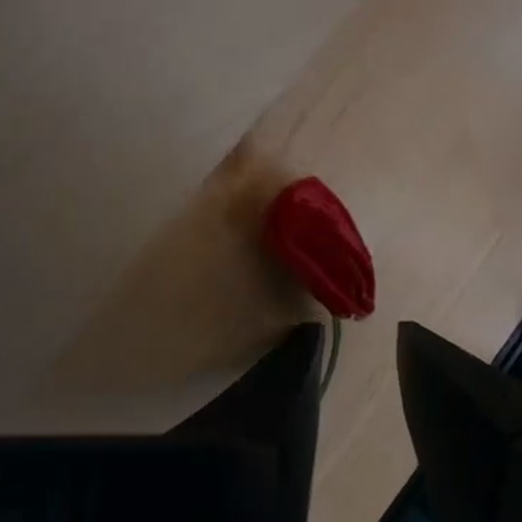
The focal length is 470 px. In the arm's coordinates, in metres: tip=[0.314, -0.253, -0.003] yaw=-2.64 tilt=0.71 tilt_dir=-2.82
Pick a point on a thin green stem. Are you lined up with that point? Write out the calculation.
Thin green stem: pixel (334, 344)
Where the gripper would land, going straight down: (354, 345)
Gap right in the picture: about -0.006 m
Gap up in the picture: about 0.003 m
Picture right, in the arm's axes = (cos(yaw), sin(yaw)) = (cos(-2.64), sin(-2.64)) = (-0.877, -0.481)
Picture up, in the arm's axes = (-sin(yaw), cos(yaw)) = (0.481, -0.877)
Move = gap right * picture right + gap up * picture up = -0.006 * (-0.877, -0.481) + 0.003 * (0.481, -0.877) = (0.007, 0.000) m
Goal = tip + move = (0.314, -0.253) + (0.007, 0.000) = (0.321, -0.253) m
Distance to move = sqrt(0.007^2 + 0.000^2) = 0.007 m
Lined up (within 0.02 m)? 0.007 < 0.02, so yes
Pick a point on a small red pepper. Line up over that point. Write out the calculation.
Small red pepper: pixel (321, 250)
Where the gripper would land, going straight down: (354, 345)
Gap right in the picture: about -0.016 m
Gap up in the picture: about 0.031 m
Picture right, in the arm's axes = (cos(yaw), sin(yaw)) = (cos(-2.64), sin(-2.64)) = (-0.877, -0.481)
Picture up, in the arm's axes = (-sin(yaw), cos(yaw)) = (0.481, -0.877)
Move = gap right * picture right + gap up * picture up = -0.016 * (-0.877, -0.481) + 0.031 * (0.481, -0.877) = (0.029, -0.019) m
Goal = tip + move = (0.314, -0.253) + (0.029, -0.019) = (0.343, -0.272) m
Distance to move = sqrt(0.029^2 + (-0.019)^2) = 0.035 m
Lined up to begin with (within 0.02 m)? 0.035 >= 0.02, so no
